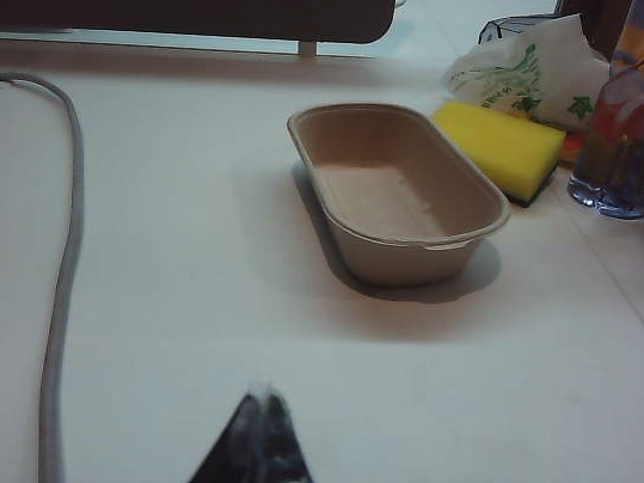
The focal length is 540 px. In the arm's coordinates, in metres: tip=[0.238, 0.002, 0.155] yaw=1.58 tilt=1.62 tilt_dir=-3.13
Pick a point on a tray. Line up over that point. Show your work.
Tray: at (398, 196)
Spot straight below the gripper: below the picture
Error right in the picture ≈ 0.069 m
Error up in the picture ≈ 0.291 m
Picture right, in the arm's axes = (cos(yaw), sin(yaw)) = (cos(1.58), sin(1.58)) = (-0.009, 1.000)
Picture up, in the arm's axes = (-sin(yaw), cos(yaw)) = (-1.000, -0.009)
Move = error right × picture right + error up × picture up = 0.069 × (-0.009, 1.000) + 0.291 × (-1.000, -0.009) = (-0.292, 0.066) m
New position = tip + move = (0.238, 0.002) + (-0.292, 0.066) = (-0.054, 0.068) m
Length of the move = √((-0.292)² + 0.066²) = 0.299 m
Lined up before moving (within 0.02 m)? 0.299 ≥ 0.02, so no
